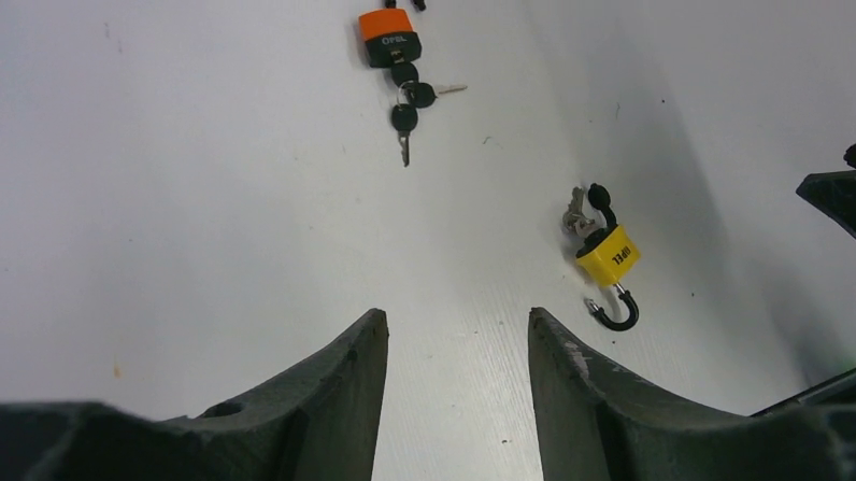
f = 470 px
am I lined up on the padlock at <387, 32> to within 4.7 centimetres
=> no
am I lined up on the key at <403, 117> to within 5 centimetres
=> no
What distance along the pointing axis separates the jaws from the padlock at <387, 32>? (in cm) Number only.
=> 30.6
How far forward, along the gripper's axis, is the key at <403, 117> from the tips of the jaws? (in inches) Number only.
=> 10.3
